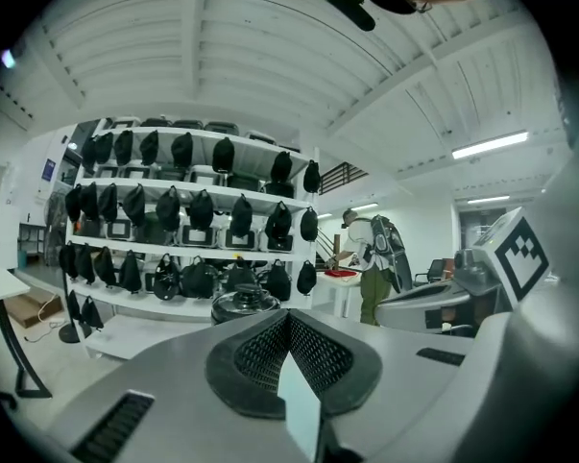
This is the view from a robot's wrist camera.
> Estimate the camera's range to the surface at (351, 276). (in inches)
About 65.1 inches.
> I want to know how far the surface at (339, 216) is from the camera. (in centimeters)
About 531.4 centimeters.
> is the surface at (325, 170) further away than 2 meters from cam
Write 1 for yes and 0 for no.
1
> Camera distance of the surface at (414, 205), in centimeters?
About 327.3 centimeters.
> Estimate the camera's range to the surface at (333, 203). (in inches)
About 210.3 inches.
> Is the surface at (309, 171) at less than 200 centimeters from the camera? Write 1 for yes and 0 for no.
1
